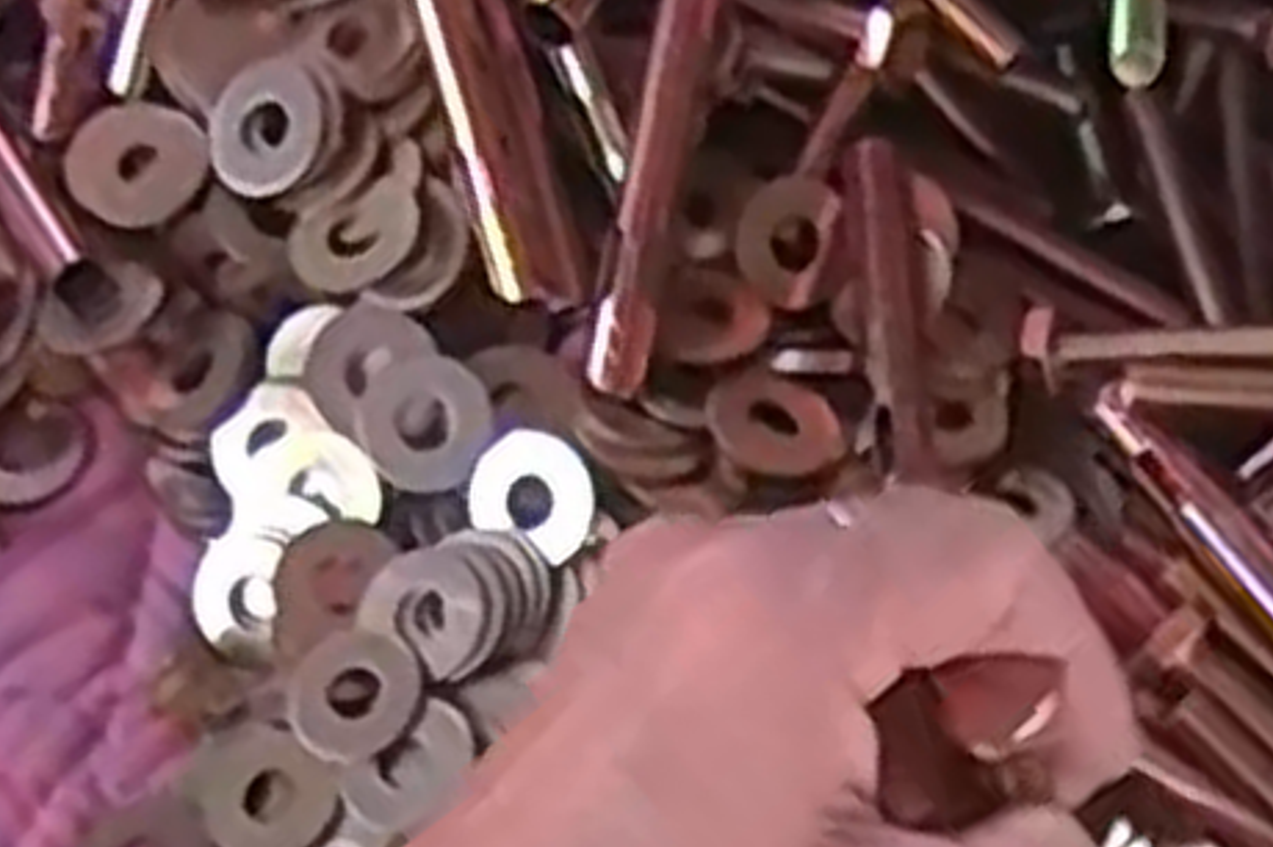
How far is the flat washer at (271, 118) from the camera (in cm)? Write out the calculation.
Edges: (270, 57), (270, 199)
Actual span ≈ 2.6 cm
Span in the image = 199 - 57 = 142 px
Focal length ≈ 2140 px
Distance from the camera = focal length × actual span / span in the image = 2140 × 2.6 / 142 = 39.2 cm
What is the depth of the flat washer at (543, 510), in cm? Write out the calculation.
Edges: (475, 463), (597, 522)
Actual span ≈ 2.5 cm
Span in the image = √((597 - 475)² + (522 - 463)²) = 136 px
Distance from the camera = focal length × actual span / span in the image = 2140 × 2.5 / 136 = 39.3 cm
